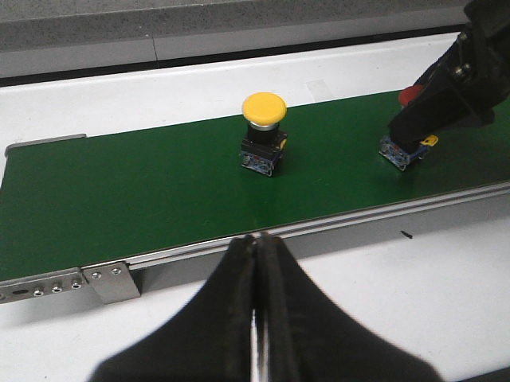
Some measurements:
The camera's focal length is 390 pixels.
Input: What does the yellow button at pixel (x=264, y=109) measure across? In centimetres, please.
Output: About 3.6 centimetres.
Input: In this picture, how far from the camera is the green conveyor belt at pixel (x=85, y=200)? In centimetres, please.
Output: About 35.6 centimetres.
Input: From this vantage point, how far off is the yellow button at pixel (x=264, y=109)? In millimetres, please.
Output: About 323 millimetres.
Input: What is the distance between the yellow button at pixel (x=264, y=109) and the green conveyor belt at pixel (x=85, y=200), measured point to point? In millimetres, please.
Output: About 183 millimetres.
